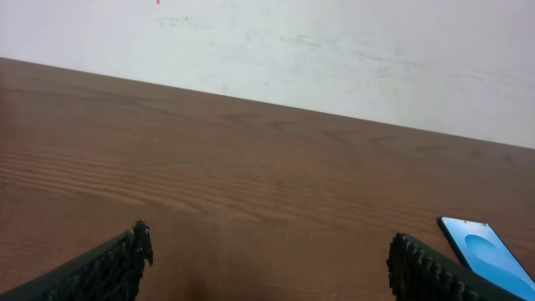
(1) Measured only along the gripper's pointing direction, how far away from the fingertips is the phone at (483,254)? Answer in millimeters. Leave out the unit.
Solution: 169
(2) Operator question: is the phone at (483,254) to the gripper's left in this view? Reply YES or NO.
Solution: NO
